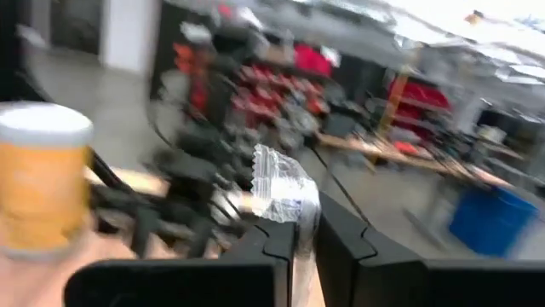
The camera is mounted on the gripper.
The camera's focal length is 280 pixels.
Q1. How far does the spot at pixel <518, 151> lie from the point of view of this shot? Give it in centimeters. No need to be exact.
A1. Around 436 cm.

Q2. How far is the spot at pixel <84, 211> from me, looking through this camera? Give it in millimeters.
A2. About 455 mm from the camera.

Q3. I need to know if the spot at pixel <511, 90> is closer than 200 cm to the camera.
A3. Nope.

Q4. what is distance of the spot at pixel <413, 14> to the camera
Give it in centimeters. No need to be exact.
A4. Somewhere near 425 cm.

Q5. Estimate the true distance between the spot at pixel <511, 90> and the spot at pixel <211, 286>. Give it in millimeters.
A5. Somewhere around 6099 mm.

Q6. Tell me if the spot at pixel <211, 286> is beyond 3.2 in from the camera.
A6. Nope.

